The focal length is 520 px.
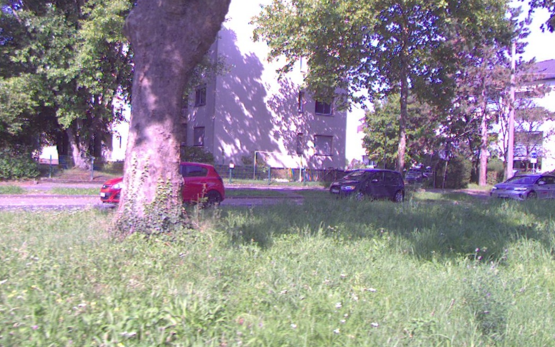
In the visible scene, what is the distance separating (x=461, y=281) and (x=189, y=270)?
2.68 meters

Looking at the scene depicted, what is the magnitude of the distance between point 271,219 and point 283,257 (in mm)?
2766

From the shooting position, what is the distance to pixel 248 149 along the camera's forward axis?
34.8 m

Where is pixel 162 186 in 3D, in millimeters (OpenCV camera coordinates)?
(-1419, 146, 6333)

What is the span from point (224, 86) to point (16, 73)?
40.7 ft

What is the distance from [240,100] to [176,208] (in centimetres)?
2830

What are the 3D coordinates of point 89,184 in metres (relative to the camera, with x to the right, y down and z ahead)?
(-7.47, 0.44, 20.27)

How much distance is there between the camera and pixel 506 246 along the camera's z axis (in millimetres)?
6982

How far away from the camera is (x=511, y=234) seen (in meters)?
7.89

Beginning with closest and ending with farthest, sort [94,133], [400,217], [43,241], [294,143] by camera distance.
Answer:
1. [43,241]
2. [400,217]
3. [94,133]
4. [294,143]

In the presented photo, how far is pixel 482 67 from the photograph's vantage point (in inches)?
1652

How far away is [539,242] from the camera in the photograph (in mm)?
7274

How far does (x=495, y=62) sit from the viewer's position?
42.5 meters

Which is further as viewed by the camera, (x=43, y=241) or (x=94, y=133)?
(x=94, y=133)

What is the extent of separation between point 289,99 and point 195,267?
105 feet

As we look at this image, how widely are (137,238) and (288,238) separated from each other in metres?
2.02

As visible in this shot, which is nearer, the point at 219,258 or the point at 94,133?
the point at 219,258

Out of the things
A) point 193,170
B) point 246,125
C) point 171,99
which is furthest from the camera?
point 246,125

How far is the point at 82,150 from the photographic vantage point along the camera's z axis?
25.8 m

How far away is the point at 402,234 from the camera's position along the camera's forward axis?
25.9 ft

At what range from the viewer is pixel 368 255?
6115 millimetres

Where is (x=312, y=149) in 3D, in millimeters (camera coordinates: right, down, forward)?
(2393, -1644, 37911)

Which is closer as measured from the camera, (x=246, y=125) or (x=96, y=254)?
(x=96, y=254)
